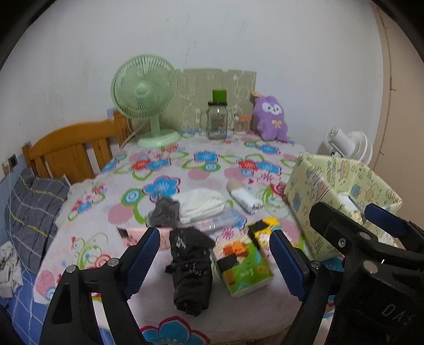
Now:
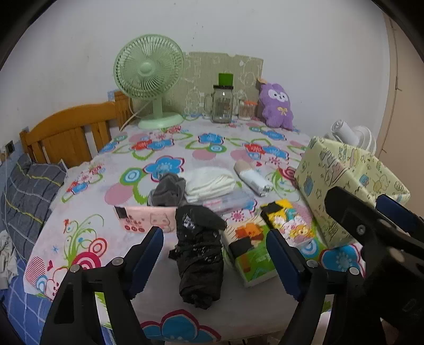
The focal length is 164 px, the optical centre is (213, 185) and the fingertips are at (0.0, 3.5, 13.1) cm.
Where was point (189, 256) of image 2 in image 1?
[182, 270]
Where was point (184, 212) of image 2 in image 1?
[176, 234]
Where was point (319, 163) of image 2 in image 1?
[306, 181]
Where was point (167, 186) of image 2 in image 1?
[162, 209]
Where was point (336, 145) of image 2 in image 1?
[324, 159]
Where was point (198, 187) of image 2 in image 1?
[191, 209]
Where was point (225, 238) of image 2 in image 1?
[214, 255]
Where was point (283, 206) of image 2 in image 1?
[269, 224]
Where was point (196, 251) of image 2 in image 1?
[188, 266]
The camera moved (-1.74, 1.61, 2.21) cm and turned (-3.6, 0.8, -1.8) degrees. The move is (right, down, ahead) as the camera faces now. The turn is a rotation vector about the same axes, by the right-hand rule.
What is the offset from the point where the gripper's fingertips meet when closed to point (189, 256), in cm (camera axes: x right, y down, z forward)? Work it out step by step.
Match in image 1: (182, 270)
Lens distortion: too large to triangulate
Depth by eye ≈ 14.7 cm
Right of the camera ≈ -2.3 cm
Down from the camera ≈ 6.8 cm
From the fingertips = (right, down, depth) - fingertips = (-2.3, 6.8, 14.7) - (0.0, 3.5, 13.1) = (-2.3, 3.3, 1.6) cm
If I closed now, would that point be between the fingertips? no
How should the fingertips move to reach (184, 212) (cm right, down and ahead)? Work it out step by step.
Match in image 1: (176, 234)
Lens distortion: too large to triangulate
Depth by eye ≈ 15.8 cm
Right of the camera = (x - centre x) · depth / focal length = (184 - 213) · 15.8 / 164 = -2.8 cm
Down from the camera = (y - centre y) · depth / focal length = (212 - 185) · 15.8 / 164 = 2.6 cm
From the fingertips = (right, down, depth) - fingertips = (-2.8, 2.6, 15.8) - (0.0, 3.5, 13.1) = (-2.8, -0.9, 2.7) cm
If I closed now, would that point be between the fingertips? no
